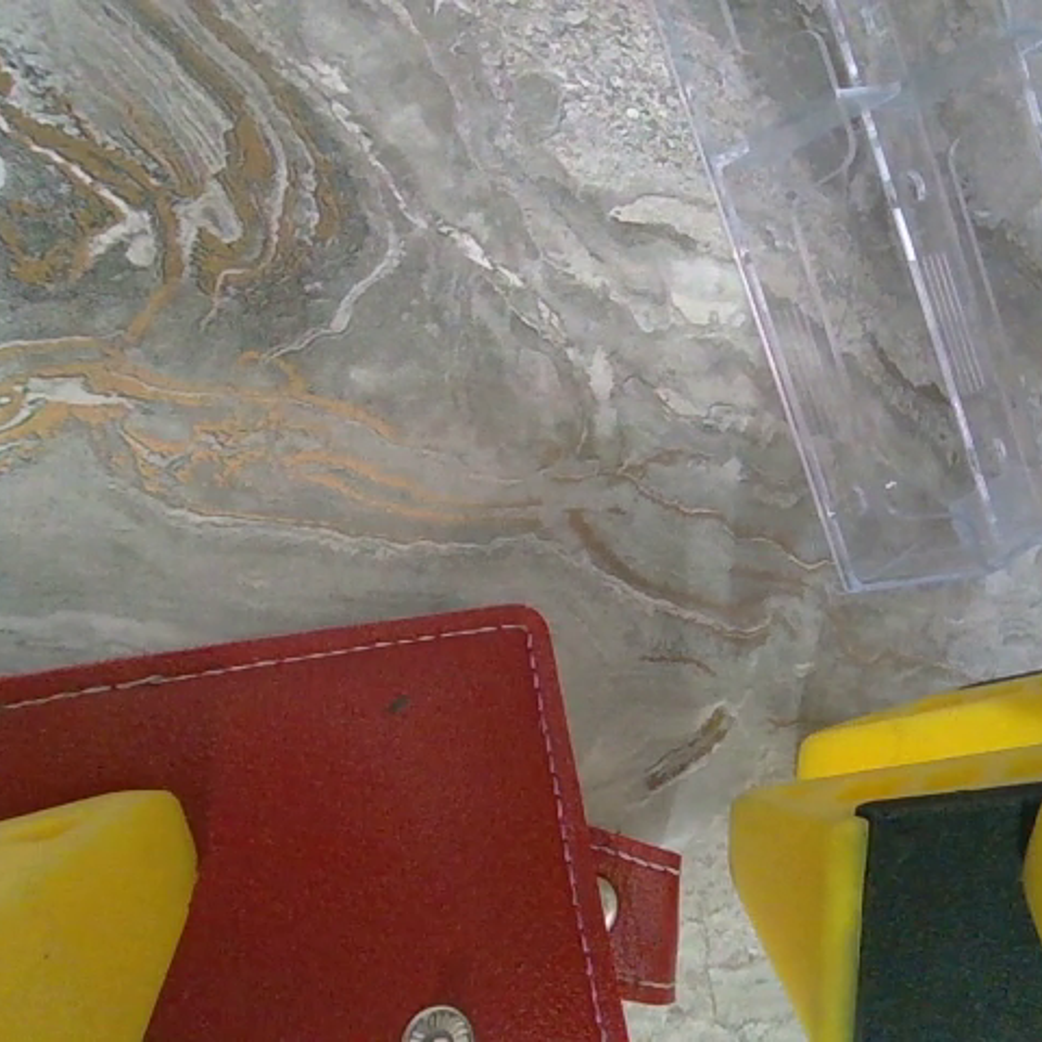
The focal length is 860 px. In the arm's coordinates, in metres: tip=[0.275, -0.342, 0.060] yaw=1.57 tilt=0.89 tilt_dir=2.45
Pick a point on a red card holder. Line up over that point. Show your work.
Red card holder: pixel (374, 782)
Going straight down, the gripper lands at: (483, 816)
Error right in the image ~ -0.014 m
Error up in the image ~ 0.005 m
Image right, in the arm's axes = (cos(yaw), sin(yaw)) = (cos(1.57), sin(1.57)) = (0.001, 1.000)
Image up, in the arm's axes = (-sin(yaw), cos(yaw)) = (-1.000, 0.001)
Move = error right * image right + error up * image up = -0.014 * (0.001, 1.000) + 0.005 * (-1.000, 0.001) = (-0.005, -0.014) m
Target = tip + move = (0.275, -0.342) + (-0.005, -0.014) = (0.270, -0.356) m
Length of the move = sqrt((-0.005)**2 + (-0.014)**2) = 0.015 m
Lined up to begin with (within 0.02 m)? 0.015 < 0.02, so yes
